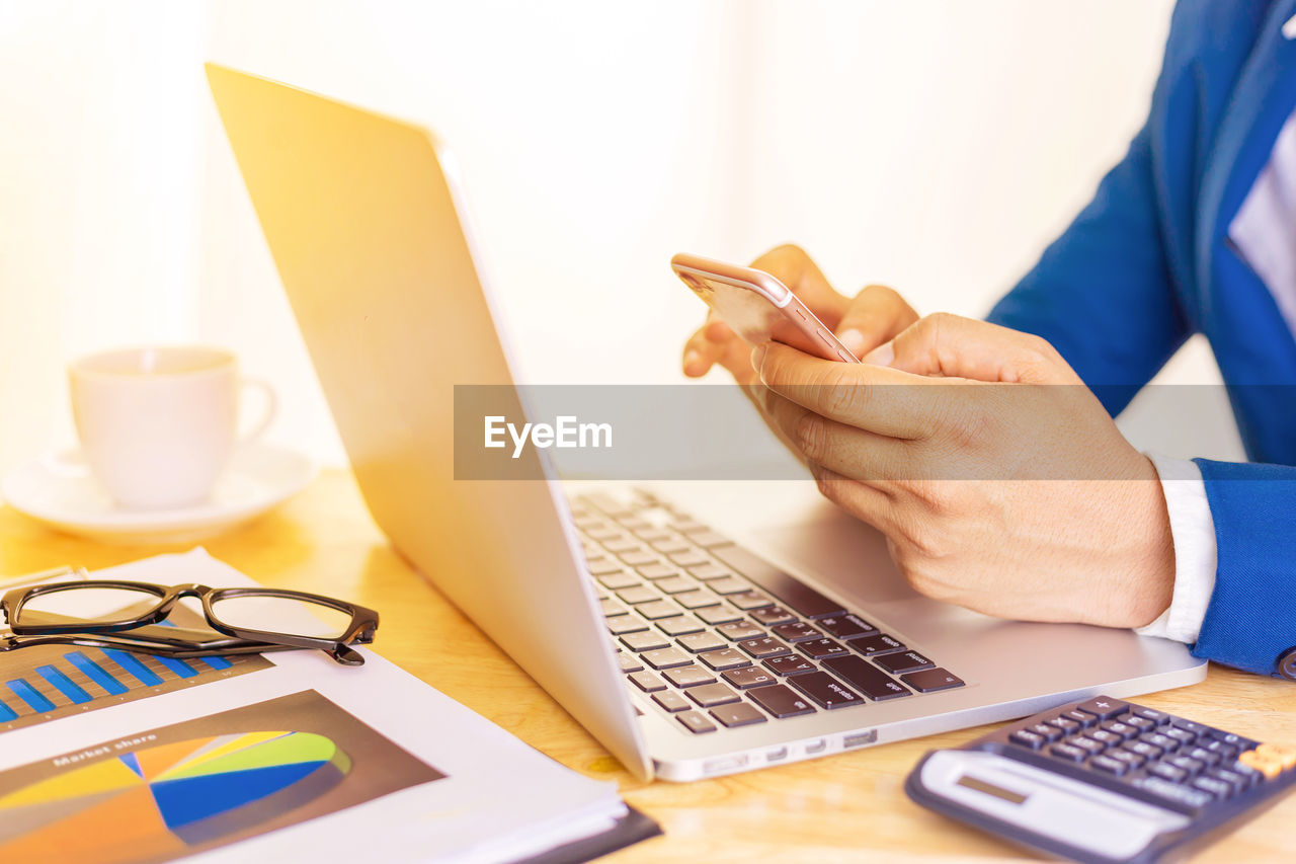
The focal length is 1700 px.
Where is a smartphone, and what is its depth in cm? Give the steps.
Location: (758, 306)
Endpoints: (671, 258), (859, 361)
Size in the image = sqrt((859 - 671)**2 + (361 - 258)**2) = 214 px
Actual size ~ 8.2 cm
Depth = focal length * actual size / size in the image = 1700 * 8.2 / 214 = 65.1 cm
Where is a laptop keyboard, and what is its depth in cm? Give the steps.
Location: (731, 623)
Endpoints: (587, 557), (961, 685)
Size in the image = sqrt((961 - 587)**2 + (685 - 557)**2) = 395 px
Actual size ~ 15.5 cm
Depth = focal length * actual size / size in the image = 1700 * 15.5 / 395 = 66.7 cm
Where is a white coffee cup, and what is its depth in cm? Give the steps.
Location: (161, 420)
Endpoints: (78, 434), (272, 405)
Size in the image = sqrt((272 - 78)**2 + (434 - 405)**2) = 196 px
Actual size ~ 9.5 cm
Depth = focal length * actual size / size in the image = 1700 * 9.5 / 196 = 82.4 cm
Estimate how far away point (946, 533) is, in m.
0.678
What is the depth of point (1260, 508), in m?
0.665
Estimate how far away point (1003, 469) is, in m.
0.679
